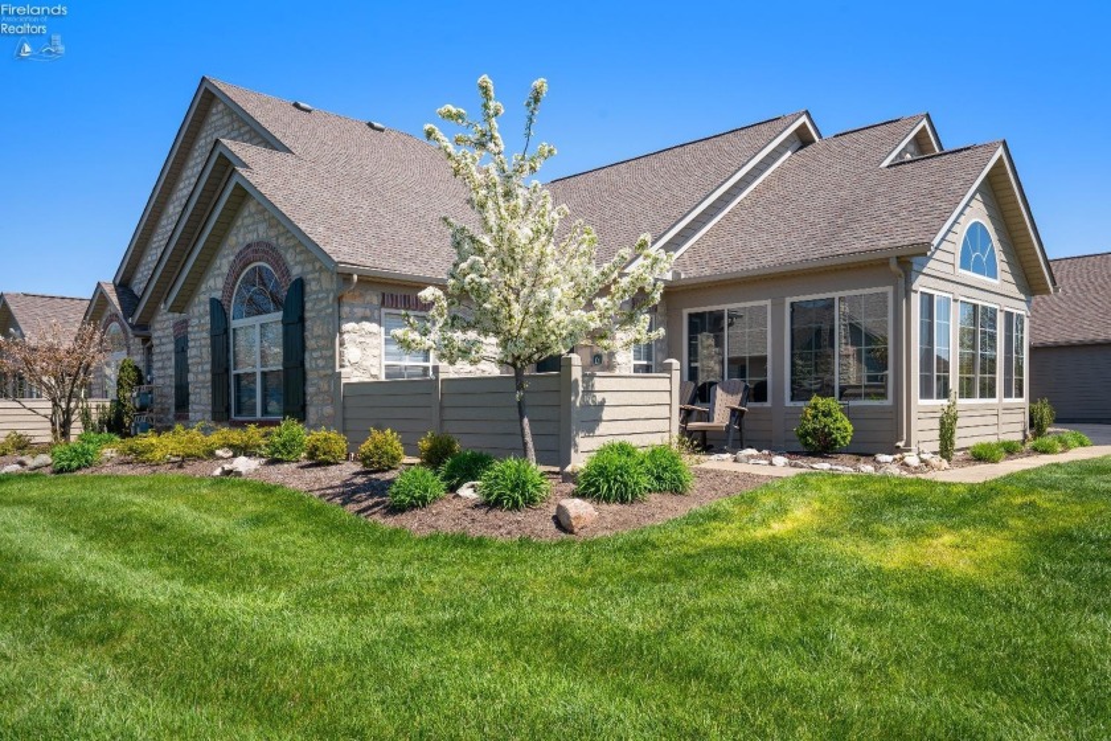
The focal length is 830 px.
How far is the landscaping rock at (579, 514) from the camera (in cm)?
701.6
